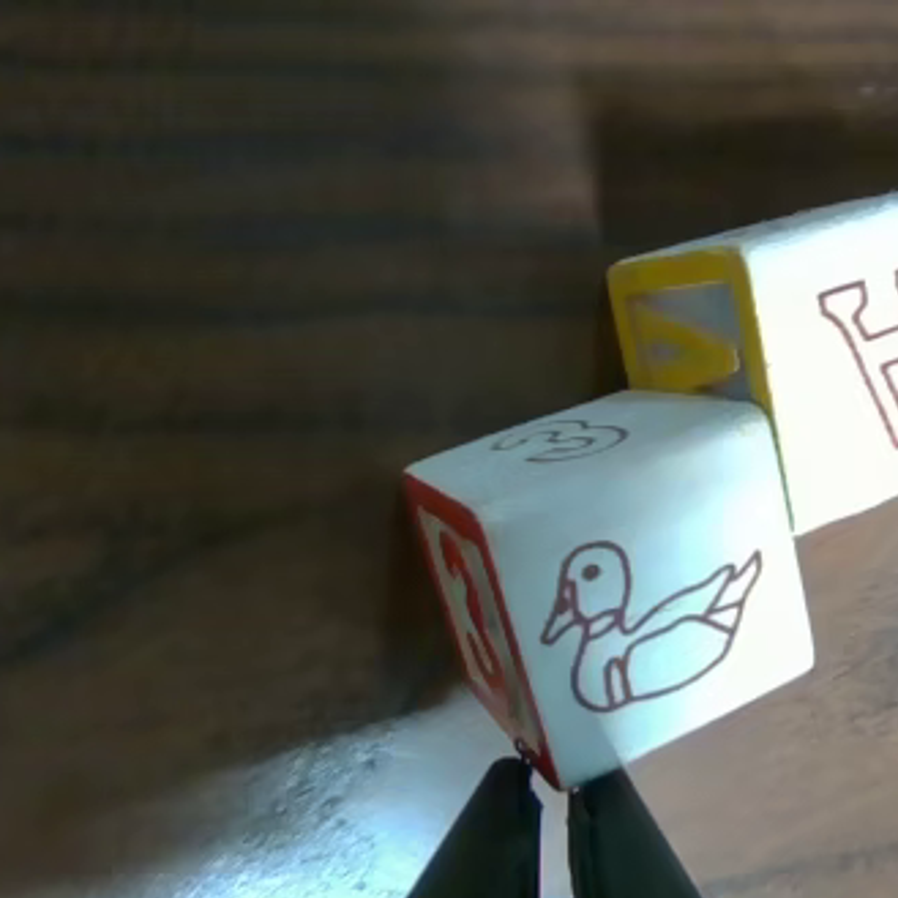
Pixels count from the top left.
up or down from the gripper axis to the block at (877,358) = up
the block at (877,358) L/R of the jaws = right
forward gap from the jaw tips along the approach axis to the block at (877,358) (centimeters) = 1.4
